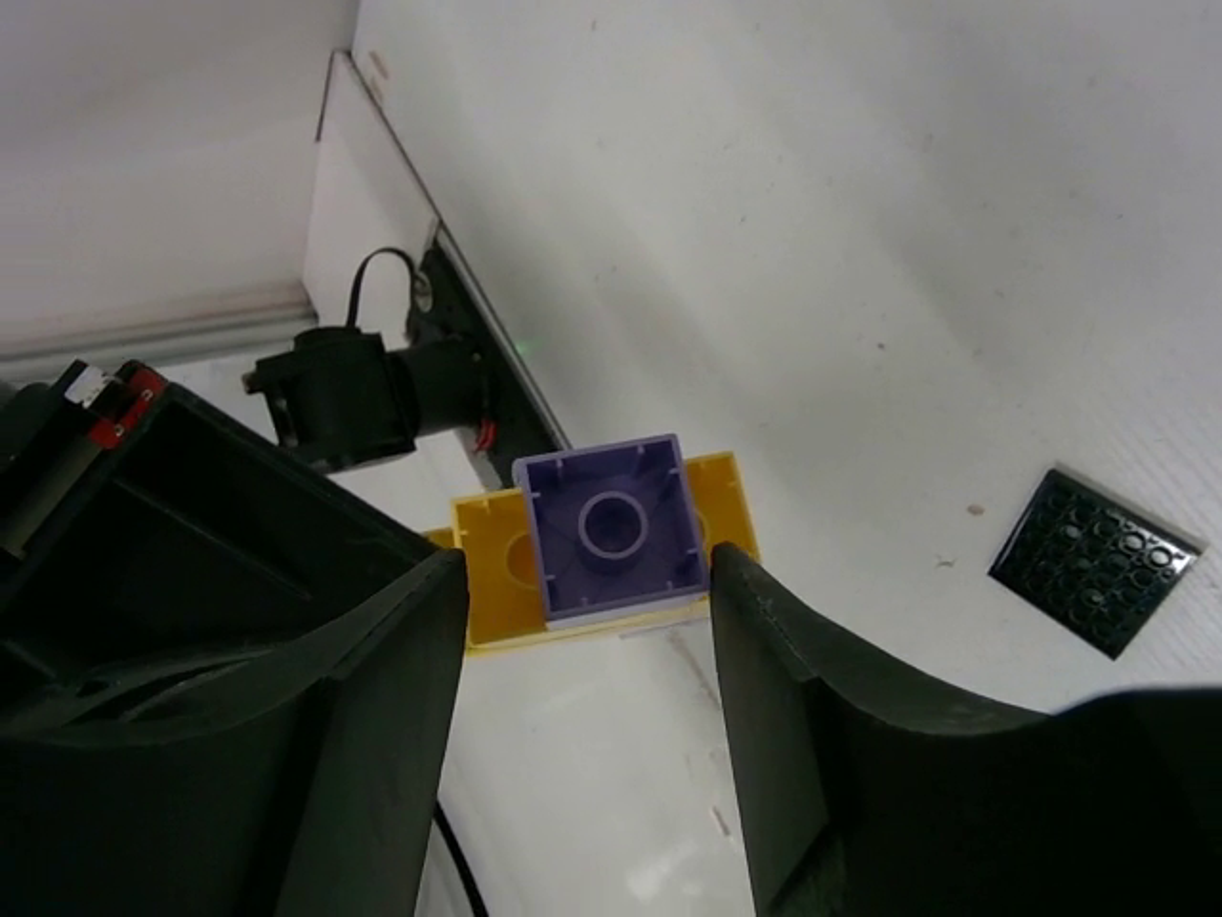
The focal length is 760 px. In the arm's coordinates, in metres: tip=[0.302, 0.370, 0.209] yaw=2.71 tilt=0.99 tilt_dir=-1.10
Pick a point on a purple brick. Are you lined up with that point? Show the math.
Purple brick: pixel (608, 507)
Spot straight below the gripper: (588, 561)
Offset right in the image ~ -0.001 m
Offset up in the image ~ 0.011 m
Image right, in the arm's axes = (cos(yaw), sin(yaw)) = (cos(2.71), sin(2.71)) = (-0.908, 0.418)
Image up, in the arm's axes = (-sin(yaw), cos(yaw)) = (-0.418, -0.908)
Move = offset right * image right + offset up * image up = -0.001 * (-0.908, 0.418) + 0.011 * (-0.418, -0.908) = (-0.004, -0.010) m
Goal = tip + move = (0.302, 0.370) + (-0.004, -0.010) = (0.298, 0.360) m
Length of the move = sqrt((-0.004)**2 + (-0.010)**2) = 0.011 m
Lined up (within 0.02 m)? 0.011 < 0.02, so yes
